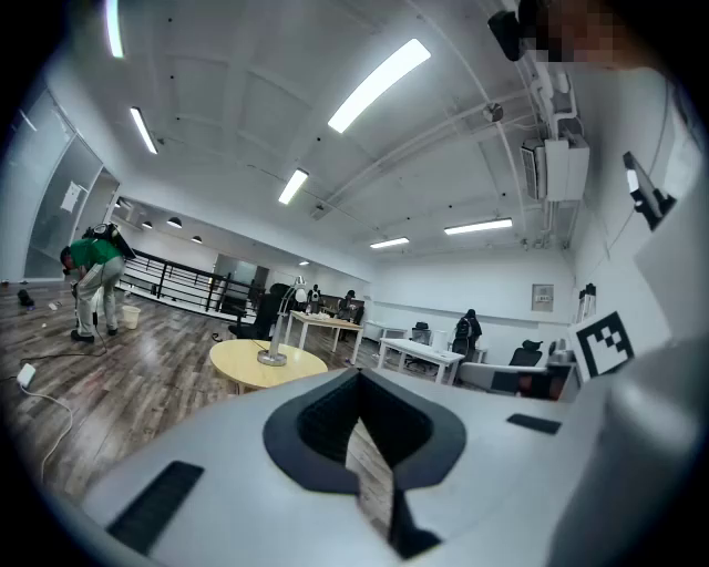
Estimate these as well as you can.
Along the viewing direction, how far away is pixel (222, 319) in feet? 10.9
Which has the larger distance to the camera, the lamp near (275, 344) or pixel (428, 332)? pixel (428, 332)
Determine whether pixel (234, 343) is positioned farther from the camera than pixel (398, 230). no
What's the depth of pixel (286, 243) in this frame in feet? 14.3
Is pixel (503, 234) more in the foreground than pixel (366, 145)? no
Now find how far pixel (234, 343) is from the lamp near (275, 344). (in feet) 1.0
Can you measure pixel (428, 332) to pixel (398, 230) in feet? 9.3
